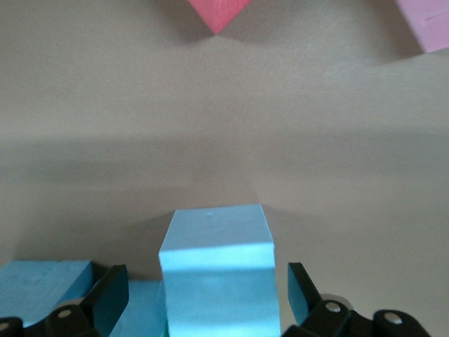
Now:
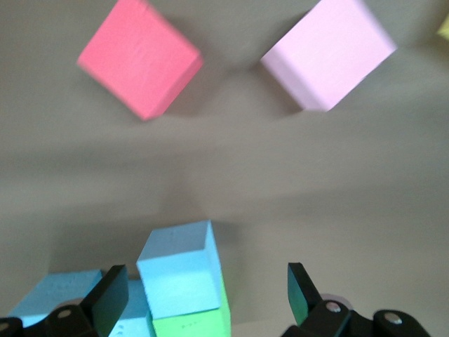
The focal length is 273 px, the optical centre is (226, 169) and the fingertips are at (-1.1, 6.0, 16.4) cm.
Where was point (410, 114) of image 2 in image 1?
out of view
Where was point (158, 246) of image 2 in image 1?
[189, 234]
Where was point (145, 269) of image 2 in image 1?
[169, 262]
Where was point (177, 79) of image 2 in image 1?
out of view
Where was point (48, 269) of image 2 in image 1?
[13, 256]
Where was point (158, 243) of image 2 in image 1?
[188, 229]
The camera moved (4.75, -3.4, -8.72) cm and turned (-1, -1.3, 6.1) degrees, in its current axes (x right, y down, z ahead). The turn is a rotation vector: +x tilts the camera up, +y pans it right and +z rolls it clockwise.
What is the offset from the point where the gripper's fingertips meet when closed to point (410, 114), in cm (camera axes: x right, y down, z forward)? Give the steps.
In image 1: out of view, so can't triangulate
Depth by eye ≈ 25.6 cm
Right of the camera ≈ 17.6 cm
Down from the camera ≈ -5.3 cm
Offset = (right, down, depth) − fingertips = (17.6, -5.3, 25.6) − (-1.1, 6.0, 16.4) = (18.7, -11.3, 9.2) cm
Between the fingers? no
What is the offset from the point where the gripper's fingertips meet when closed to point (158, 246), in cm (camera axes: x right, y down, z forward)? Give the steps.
In image 1: (189, 234)
Lens distortion: small
With the camera's turn undone = (189, 234) rotated by (1, 1.3, -6.1) degrees = (202, 232)
Shift in x = 202 − 158 = 44 px
Pixels from centre = 202 − 226 = -24 px
Depth = (focal length × move right − pixels from centre × move ahead) / shift = (273 × 4.75 − (-24) × (-8.72)) / 44 = (1296.75 − 209.28) / 44 = 1087.47 / 44 = 24.7 cm
Right of the camera = (x − centre x) × depth / focal length = (158 − 226) × 24.7 / 273 = -6.2 cm
Down from the camera = (y − centre y) × depth / focal length = (246 − 169) × 24.7 / 273 = 7.0 cm
Offset = (right, down, depth) − fingertips = (-6.2, 7.0, 24.7) − (-1.1, 6.0, 16.4) = (-5.1, 1.0, 8.3) cm
Between the fingers? no
